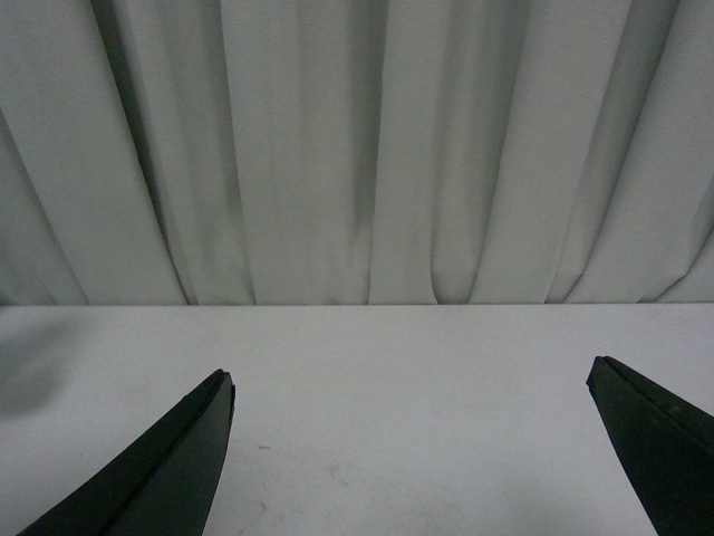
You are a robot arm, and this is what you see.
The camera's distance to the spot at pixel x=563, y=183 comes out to 437 millimeters.
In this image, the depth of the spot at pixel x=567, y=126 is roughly 404 millimeters.
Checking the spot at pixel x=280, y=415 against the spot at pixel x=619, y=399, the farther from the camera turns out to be the spot at pixel x=280, y=415.
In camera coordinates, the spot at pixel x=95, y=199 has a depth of 467 millimeters.
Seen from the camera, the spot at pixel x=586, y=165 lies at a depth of 443 millimeters.
